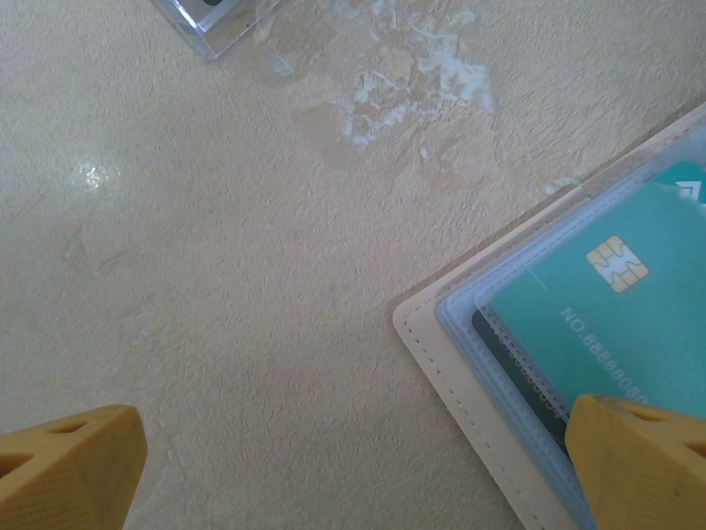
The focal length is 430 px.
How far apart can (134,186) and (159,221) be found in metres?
0.014

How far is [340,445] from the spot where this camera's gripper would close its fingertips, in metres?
0.024

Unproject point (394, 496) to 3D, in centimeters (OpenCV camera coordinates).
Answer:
(1.2, 6.0, 10.9)

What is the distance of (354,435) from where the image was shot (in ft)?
0.369

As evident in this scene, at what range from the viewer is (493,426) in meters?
0.107

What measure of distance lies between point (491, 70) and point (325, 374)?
0.093 meters

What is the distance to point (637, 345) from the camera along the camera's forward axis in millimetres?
94

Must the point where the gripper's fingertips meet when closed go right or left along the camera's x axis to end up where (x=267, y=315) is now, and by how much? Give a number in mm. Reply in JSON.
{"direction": "left", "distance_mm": 23}

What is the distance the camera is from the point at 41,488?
6.6cm

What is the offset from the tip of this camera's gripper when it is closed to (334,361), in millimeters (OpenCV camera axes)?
(-5, -8, 21)

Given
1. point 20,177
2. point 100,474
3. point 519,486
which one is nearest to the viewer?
point 100,474

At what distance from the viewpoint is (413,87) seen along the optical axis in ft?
0.389

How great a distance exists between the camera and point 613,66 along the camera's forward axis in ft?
0.363

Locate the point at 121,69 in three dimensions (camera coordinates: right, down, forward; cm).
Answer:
(-7.2, -6.1, 13.5)

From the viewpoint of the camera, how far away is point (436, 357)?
111mm

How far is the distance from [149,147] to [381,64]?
7.3 cm

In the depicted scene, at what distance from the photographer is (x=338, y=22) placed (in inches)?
4.89

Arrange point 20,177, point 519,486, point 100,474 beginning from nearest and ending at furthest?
point 100,474
point 519,486
point 20,177

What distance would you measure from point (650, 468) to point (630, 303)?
0.037 metres

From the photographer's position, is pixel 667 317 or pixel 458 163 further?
pixel 458 163

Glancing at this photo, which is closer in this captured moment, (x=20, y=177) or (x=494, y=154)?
(x=494, y=154)

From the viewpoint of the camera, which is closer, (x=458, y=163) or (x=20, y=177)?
(x=458, y=163)

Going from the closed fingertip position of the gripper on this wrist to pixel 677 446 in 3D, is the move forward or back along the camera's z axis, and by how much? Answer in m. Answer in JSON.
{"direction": "back", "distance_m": 0.025}

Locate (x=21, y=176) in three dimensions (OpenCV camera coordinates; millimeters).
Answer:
(-105, -28, 137)

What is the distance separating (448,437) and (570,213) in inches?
2.54

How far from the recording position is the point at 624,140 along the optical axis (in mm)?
108

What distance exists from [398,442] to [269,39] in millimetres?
120
